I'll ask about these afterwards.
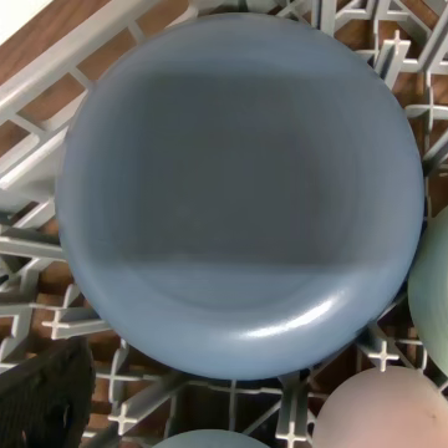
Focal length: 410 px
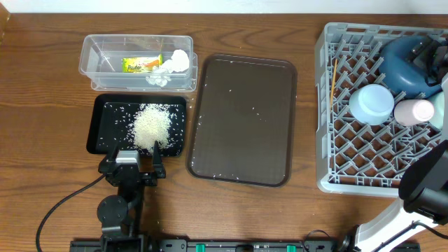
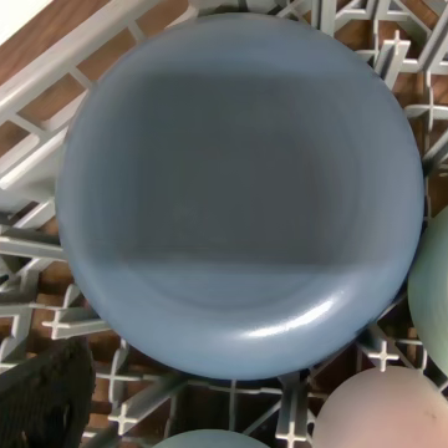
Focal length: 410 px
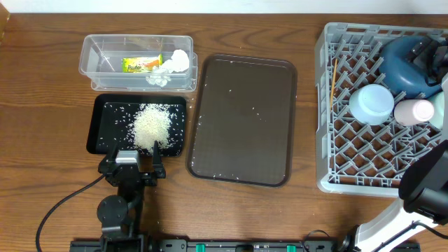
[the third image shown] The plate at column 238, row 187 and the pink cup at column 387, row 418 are 4.8 inches apart.
